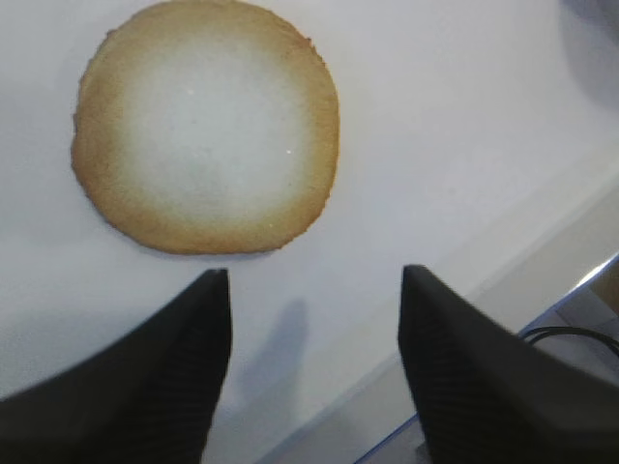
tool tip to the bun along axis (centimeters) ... 6.9
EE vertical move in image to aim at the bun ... up
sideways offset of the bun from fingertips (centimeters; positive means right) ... -3.7
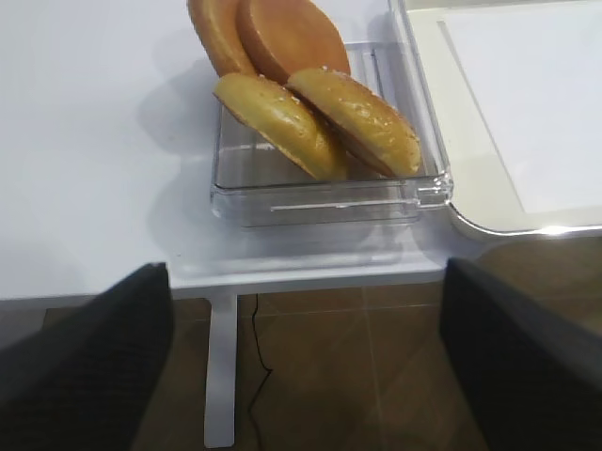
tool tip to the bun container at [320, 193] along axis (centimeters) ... 13.3
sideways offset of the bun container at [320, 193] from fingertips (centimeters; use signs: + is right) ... +1.0
